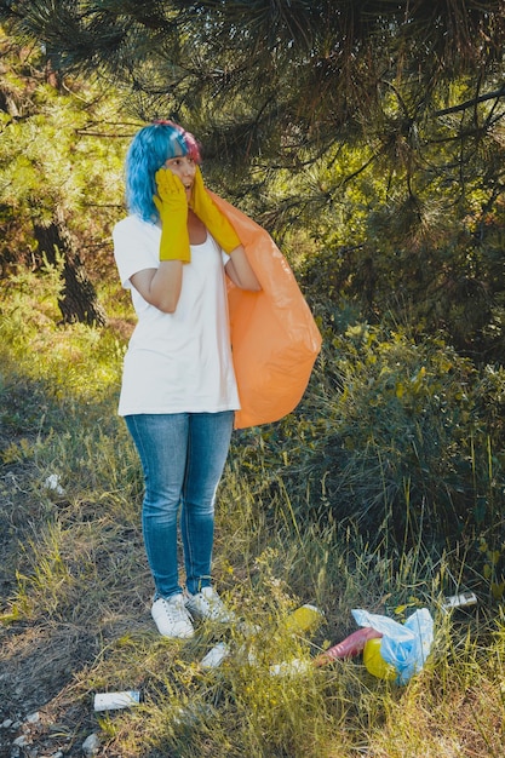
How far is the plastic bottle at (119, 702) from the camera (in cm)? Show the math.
Opposite edges: (93, 703), (140, 698)
Real size ≈ 13.8 cm
Apparent size = sqrt((140 - 93)^2 + (703 - 698)^2) = 47 px
Focal length ≈ 810 px
Depth = focal length * real size / apparent size = 810 * 13.8 / 47 = 237.8 cm
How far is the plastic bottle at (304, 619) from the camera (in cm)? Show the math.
Opposite edges: (287, 618), (322, 618)
Real size ≈ 11.1 cm
Apparent size = 322 - 287 = 35 px
Depth = focal length * real size / apparent size = 810 * 11.1 / 35 = 256.9 cm
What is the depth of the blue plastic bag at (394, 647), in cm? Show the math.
Opposite edges: (355, 621), (433, 621)
Real size ≈ 22.3 cm
Apparent size = 433 - 355 = 78 px
Depth = focal length * real size / apparent size = 810 * 22.3 / 78 = 231.6 cm
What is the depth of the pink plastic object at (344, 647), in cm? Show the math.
Opposite edges: (317, 666), (374, 629)
Real size ≈ 20.3 cm
Apparent size = sqrt((374 - 317)^2 + (666 - 629)^2) = 68 px
Depth = focal length * real size / apparent size = 810 * 20.3 / 68 = 241.8 cm
